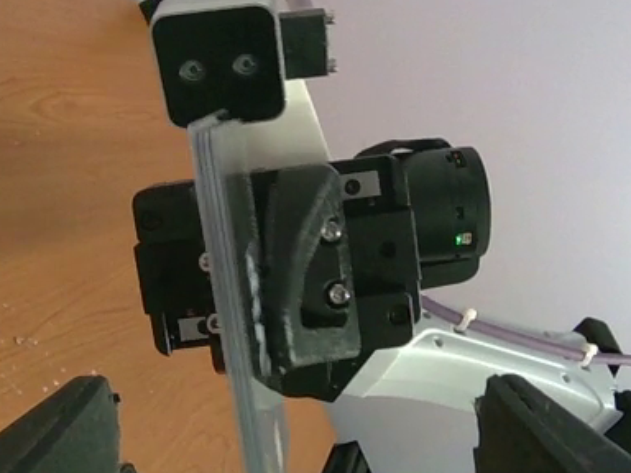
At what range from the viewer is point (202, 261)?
0.230 metres

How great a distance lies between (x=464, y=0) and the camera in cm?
87.2

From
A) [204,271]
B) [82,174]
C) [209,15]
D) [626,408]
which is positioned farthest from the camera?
[82,174]

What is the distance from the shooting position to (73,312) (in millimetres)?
528

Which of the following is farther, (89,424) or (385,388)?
(385,388)

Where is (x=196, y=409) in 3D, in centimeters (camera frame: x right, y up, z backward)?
(-11.8, -17.0, -64.4)

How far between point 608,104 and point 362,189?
0.736 meters

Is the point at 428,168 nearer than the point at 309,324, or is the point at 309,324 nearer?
the point at 309,324

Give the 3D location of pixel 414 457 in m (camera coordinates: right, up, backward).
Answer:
(0.147, -0.327, -0.992)

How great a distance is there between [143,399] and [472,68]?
613mm

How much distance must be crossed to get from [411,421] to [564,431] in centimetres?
94.9

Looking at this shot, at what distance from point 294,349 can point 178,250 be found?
84mm

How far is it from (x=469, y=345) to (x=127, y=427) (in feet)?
0.996

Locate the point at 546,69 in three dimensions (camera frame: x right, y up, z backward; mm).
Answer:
(311, 225, -864)

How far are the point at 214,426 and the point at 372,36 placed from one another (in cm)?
56.6

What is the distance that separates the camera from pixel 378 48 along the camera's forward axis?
0.906m

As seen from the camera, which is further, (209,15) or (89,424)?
(209,15)

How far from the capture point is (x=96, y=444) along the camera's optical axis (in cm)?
9.0

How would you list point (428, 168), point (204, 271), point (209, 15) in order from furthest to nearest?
point (428, 168) → point (204, 271) → point (209, 15)

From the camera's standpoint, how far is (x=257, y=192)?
0.703 feet

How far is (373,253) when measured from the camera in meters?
0.236

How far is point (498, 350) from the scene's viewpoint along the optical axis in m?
0.394

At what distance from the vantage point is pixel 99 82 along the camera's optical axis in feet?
2.357
